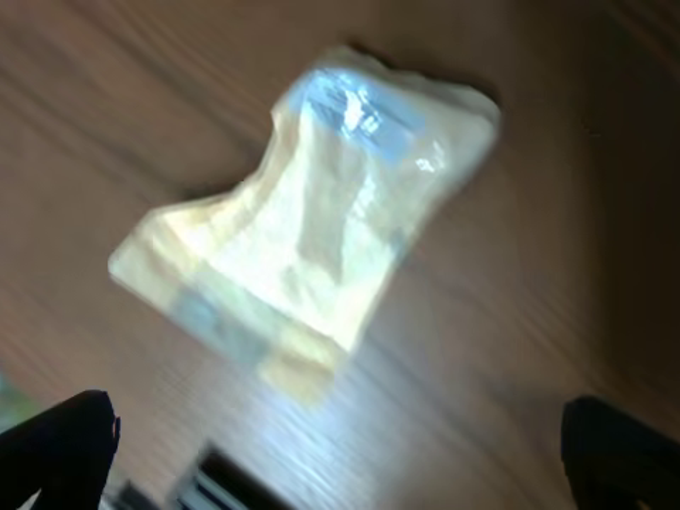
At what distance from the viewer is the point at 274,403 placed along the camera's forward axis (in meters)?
0.33

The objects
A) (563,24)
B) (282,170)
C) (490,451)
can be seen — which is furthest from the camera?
(490,451)

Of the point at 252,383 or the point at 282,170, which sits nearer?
the point at 282,170

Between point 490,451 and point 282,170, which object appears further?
point 490,451

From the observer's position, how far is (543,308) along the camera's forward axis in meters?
0.30

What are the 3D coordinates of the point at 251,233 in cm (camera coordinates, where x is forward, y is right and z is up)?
(27.3, -5.3, 1.3)

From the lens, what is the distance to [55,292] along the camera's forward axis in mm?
341

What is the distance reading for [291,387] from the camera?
0.30 meters

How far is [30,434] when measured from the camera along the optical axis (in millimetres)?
73

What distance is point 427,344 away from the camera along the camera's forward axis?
12.33 inches

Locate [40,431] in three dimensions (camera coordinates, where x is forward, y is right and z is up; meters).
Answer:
(0.075, -0.049, -0.029)

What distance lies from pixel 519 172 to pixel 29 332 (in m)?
0.37

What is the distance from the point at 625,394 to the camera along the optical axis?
301mm

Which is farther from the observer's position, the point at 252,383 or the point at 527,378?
the point at 252,383

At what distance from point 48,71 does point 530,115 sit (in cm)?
33.6

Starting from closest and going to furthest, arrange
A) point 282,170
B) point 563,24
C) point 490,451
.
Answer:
point 282,170, point 563,24, point 490,451

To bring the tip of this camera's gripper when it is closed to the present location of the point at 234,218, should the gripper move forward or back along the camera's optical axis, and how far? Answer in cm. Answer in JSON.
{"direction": "forward", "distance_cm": 17.3}

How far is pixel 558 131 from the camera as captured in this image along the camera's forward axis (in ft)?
0.96

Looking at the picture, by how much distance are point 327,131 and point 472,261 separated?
0.13 m

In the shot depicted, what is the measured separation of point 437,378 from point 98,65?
32.3 cm

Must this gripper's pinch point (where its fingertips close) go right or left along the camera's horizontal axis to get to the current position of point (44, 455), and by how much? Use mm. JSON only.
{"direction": "left", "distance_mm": 47}

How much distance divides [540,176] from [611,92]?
66mm

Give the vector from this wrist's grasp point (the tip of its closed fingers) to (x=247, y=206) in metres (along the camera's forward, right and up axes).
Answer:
(0.166, -0.051, 0.062)

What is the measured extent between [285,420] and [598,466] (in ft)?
0.90

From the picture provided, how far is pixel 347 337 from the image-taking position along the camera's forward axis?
0.31m

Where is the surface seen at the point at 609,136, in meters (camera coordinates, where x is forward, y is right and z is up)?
(0.289, 0.170, 0.075)

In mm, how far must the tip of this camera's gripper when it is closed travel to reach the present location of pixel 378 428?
245
